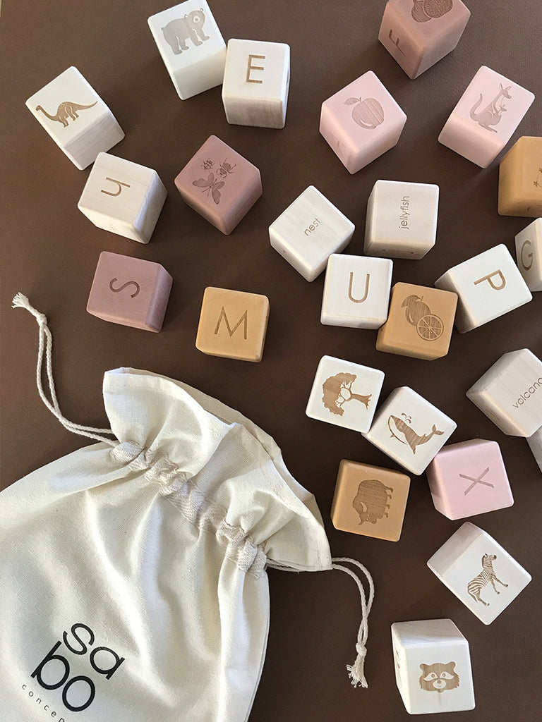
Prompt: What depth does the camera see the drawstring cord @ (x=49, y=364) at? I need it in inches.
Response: From where the picture was taken, the drawstring cord @ (x=49, y=364) is about 16.4 inches away.

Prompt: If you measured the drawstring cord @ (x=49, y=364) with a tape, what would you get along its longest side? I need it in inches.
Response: Lengthwise, the drawstring cord @ (x=49, y=364) comes in at around 4.3 inches.

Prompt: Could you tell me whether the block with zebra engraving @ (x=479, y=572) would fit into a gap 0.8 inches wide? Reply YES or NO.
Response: NO.

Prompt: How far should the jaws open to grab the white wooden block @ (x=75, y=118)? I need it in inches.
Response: For the white wooden block @ (x=75, y=118), the width is 1.5 inches.

